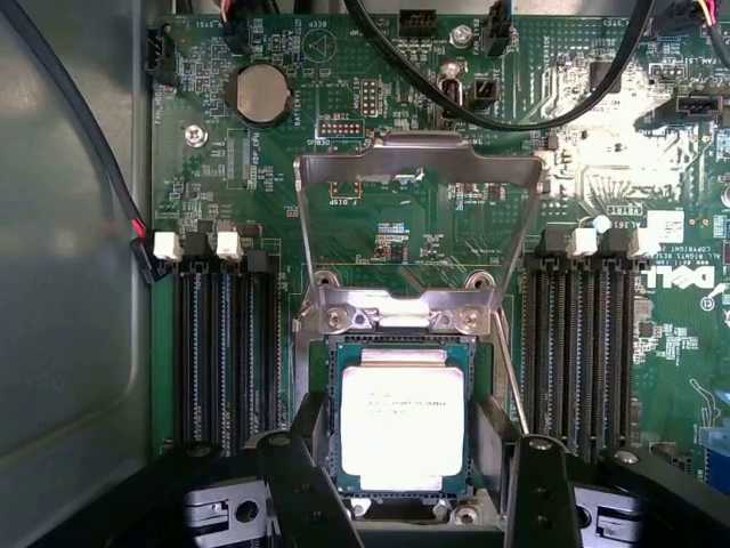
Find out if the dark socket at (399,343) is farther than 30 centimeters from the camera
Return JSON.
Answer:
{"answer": false}
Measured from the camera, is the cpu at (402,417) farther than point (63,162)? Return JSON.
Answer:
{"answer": true}
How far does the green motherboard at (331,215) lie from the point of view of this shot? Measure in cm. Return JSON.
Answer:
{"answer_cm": 16.1}
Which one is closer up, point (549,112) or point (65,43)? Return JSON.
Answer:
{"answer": "point (65,43)"}
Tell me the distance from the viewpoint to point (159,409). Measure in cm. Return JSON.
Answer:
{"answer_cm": 16.2}
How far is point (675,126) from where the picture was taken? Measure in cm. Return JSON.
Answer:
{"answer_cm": 15.9}
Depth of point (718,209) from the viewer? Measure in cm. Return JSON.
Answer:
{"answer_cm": 15.9}
